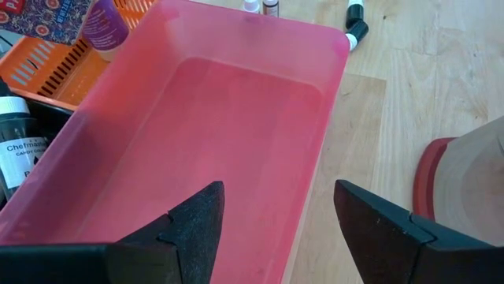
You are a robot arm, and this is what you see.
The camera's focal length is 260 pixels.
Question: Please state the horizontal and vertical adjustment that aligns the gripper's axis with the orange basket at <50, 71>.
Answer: left: 9.0 inches, then up: 1.5 inches

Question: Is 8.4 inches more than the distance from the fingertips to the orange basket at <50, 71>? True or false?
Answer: false

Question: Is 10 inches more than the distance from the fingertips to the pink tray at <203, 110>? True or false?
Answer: true

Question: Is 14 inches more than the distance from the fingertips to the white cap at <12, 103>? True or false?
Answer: true

